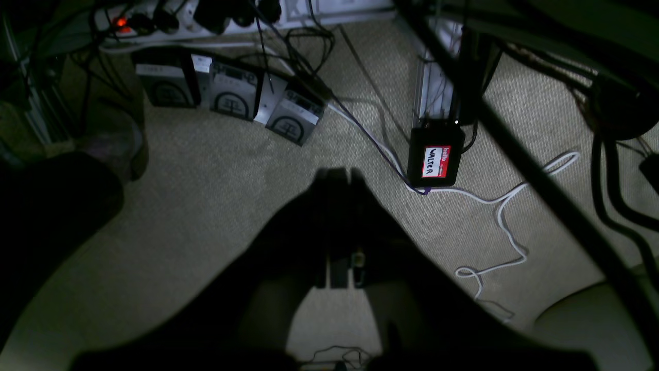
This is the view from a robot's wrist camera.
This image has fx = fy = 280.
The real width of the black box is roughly 106 mm.
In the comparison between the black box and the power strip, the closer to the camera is the power strip.
